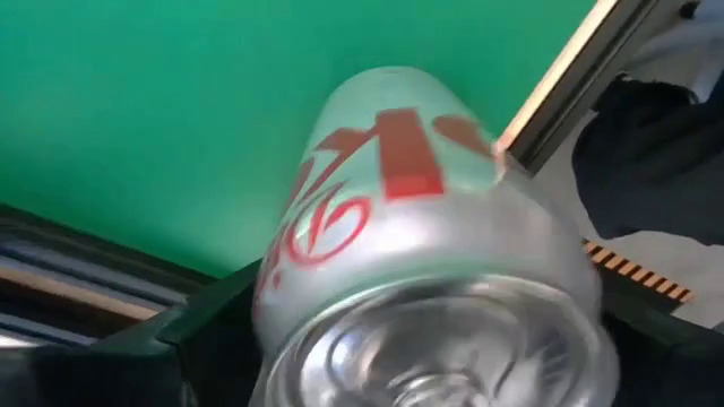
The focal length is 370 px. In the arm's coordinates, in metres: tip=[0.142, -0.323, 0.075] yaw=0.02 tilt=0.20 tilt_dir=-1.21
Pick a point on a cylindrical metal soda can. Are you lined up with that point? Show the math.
Cylindrical metal soda can: at (398, 293)
Spot straight below the gripper: (373, 153)
Error right in the picture: about -0.007 m (measured in the arm's xy plane; from this camera angle, the point appears right of the landing spot)
Error up in the picture: about 0.033 m (measured in the arm's xy plane; from this camera angle, the point appears below the landing spot)
Picture right, in the arm's axes = (cos(yaw), sin(yaw)) = (cos(0.02), sin(0.02)) = (1.000, 0.020)
Picture up, in the arm's axes = (-sin(yaw), cos(yaw)) = (-0.020, 1.000)
Move = error right * picture right + error up * picture up = -0.007 * (1.000, 0.020) + 0.033 * (-0.020, 1.000) = (-0.008, 0.033) m
Target = tip + move = (0.142, -0.323) + (-0.008, 0.033) = (0.134, -0.290) m
Distance to move = sqrt((-0.008)^2 + 0.033^2) = 0.034 m
Lined up (within 0.02 m)? 0.034 >= 0.02, so no
